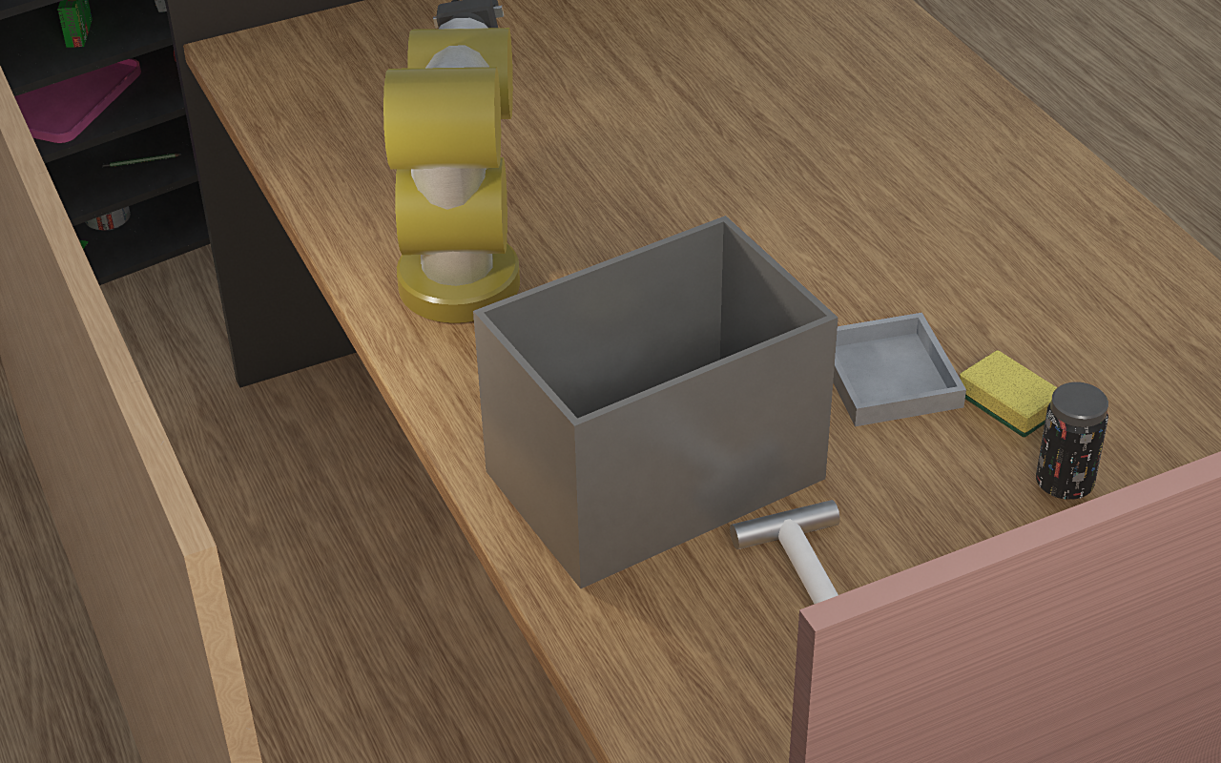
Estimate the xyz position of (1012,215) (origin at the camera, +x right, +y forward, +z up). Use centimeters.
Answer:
(49.7, 241.7, 20.6)

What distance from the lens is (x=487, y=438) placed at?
204.0 centimetres

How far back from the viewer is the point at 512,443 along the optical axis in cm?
197.7

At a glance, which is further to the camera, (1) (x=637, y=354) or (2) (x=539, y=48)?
(2) (x=539, y=48)

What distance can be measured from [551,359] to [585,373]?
5.4 cm

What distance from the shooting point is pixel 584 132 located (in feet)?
8.433

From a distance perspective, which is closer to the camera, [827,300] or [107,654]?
[827,300]

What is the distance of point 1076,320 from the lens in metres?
2.259

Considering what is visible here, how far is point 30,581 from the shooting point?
9.352 feet

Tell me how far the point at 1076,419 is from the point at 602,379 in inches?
19.44

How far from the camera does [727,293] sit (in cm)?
209.7

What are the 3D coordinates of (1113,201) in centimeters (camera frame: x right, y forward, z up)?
(62.6, 243.4, 22.4)

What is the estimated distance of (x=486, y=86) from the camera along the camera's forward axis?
210.5cm

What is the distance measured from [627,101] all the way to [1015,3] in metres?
1.687

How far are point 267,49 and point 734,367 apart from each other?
3.737ft

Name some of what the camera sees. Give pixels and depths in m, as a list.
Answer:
- tray [894,370]: 2.194 m

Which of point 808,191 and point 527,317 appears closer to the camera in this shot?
point 527,317

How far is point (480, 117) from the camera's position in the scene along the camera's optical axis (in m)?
2.098
